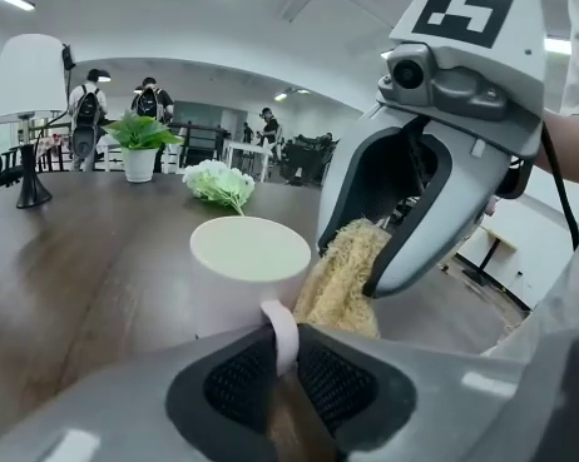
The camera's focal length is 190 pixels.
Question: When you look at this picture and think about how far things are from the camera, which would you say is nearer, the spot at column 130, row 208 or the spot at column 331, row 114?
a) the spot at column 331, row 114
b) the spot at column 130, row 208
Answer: b) the spot at column 130, row 208

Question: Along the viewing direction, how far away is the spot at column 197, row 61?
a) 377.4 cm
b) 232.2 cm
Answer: b) 232.2 cm

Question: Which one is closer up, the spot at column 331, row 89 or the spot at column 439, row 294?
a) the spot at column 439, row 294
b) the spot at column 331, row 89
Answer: a) the spot at column 439, row 294

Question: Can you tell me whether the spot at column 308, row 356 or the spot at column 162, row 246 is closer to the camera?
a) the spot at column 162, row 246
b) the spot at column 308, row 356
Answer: b) the spot at column 308, row 356

